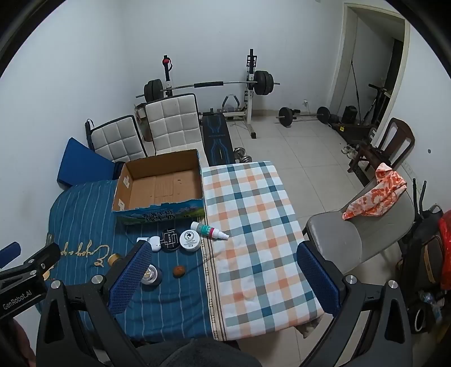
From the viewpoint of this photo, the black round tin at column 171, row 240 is 0.556 m away.
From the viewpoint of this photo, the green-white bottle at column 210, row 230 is 0.574 m away.
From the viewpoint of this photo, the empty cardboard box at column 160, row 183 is 0.728 m away.
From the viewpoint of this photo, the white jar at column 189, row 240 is 0.545 m away.
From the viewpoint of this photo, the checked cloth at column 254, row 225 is 0.604 m away.
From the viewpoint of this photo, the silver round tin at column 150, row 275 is 0.461 m away.
